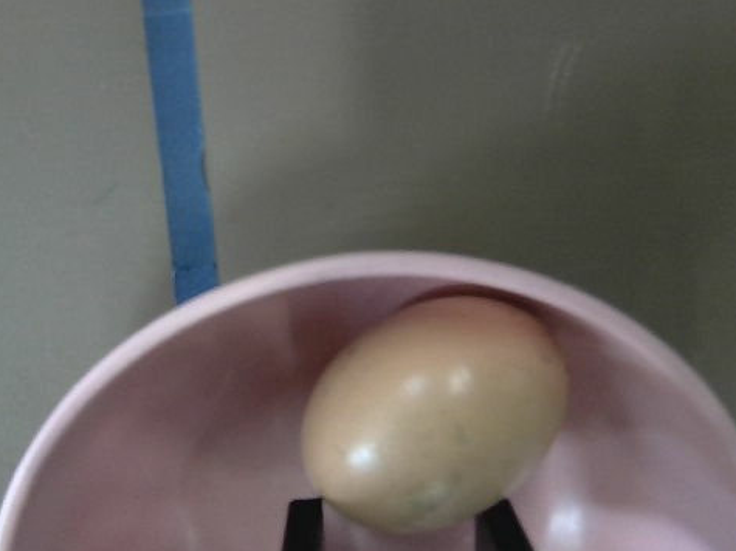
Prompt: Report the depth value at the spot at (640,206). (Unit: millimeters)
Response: Roughly 165 mm.

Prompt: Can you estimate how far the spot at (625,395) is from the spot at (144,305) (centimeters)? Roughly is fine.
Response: It's about 11 cm.

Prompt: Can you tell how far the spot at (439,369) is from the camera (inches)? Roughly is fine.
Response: About 5 in from the camera.

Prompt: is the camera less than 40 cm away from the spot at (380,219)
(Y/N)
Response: Y

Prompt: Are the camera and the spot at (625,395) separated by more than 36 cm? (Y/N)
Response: N

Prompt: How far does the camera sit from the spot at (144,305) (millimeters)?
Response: The camera is 162 mm from the spot at (144,305).

